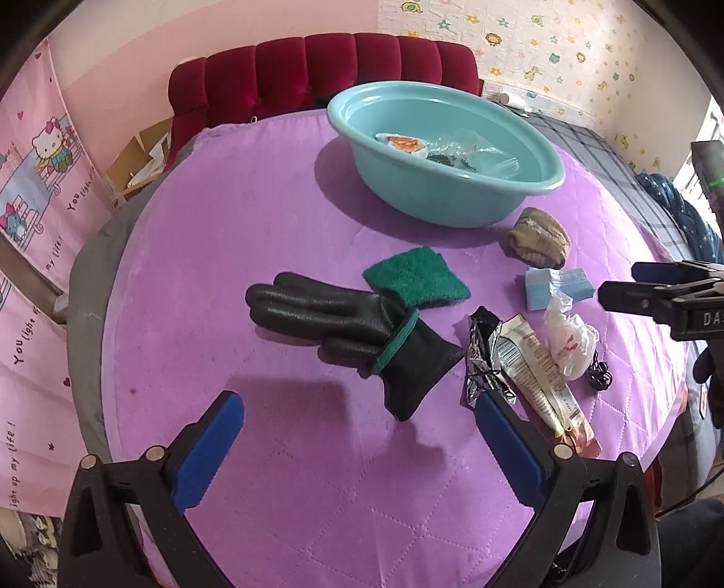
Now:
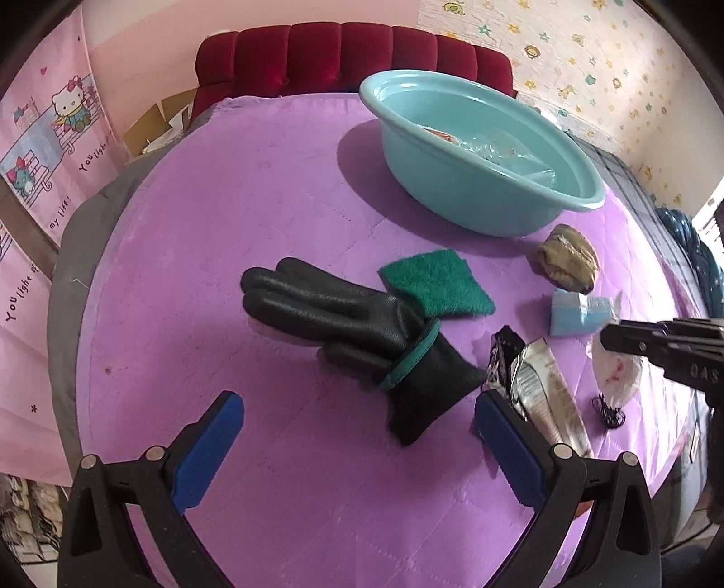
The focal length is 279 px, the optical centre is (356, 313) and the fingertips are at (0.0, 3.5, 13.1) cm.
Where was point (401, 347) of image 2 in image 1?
[386, 335]
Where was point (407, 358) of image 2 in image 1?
[392, 343]
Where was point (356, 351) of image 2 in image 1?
[350, 343]
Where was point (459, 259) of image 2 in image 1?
[434, 253]
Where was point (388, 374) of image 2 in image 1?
[377, 358]
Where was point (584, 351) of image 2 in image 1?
[564, 321]
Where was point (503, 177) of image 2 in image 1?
[461, 178]
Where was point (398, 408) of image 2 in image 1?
[394, 389]
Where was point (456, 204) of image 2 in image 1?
[426, 205]
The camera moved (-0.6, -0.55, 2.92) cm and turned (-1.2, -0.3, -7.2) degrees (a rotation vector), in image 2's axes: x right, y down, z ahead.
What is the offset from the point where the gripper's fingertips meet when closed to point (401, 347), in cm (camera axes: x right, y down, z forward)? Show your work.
In image 1: (386, 335)
Lens distortion: small
Without the rotation = (386, 335) rotated by (1.2, 0.3, 7.2) degrees = (385, 333)
Shift in x = 385 - 401 = -16 px
Pixels from centre = 385 - 356 = 29 px
Depth = (focal length * move right - pixels from centre * move ahead) / shift = (279 * (-0.6) - 29 * 2.92) / (-16) = (-167.4 - 84.68) / (-16) = -252.08 / (-16) = 15.8 cm
Right of the camera = (x - centre x) * depth / focal length = (401 - 356) * 15.8 / 279 = 2.5 cm
Down from the camera = (y - centre y) * depth / focal length = (347 - 313) * 15.8 / 279 = 1.9 cm
From the fingertips = (right, down, depth) - fingertips = (2.5, 1.9, 15.8) - (0.0, 3.5, 13.1) = (2.5, -1.6, 2.7) cm
Is that point where the fingertips would close? no
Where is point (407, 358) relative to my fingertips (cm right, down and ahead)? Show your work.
In image 1: (392, 343)
Lens distortion: too large to triangulate
Depth ≈ 14.0 cm
Right of the camera = (x - centre x) * depth / focal length = (407 - 356) * 14.0 / 279 = 2.6 cm
Down from the camera = (y - centre y) * depth / focal length = (358 - 313) * 14.0 / 279 = 2.3 cm
From the fingertips = (right, down, depth) - fingertips = (2.6, 2.3, 14.0) - (0.0, 3.5, 13.1) = (2.6, -1.2, 0.9) cm
Is that point where the fingertips would close? maybe
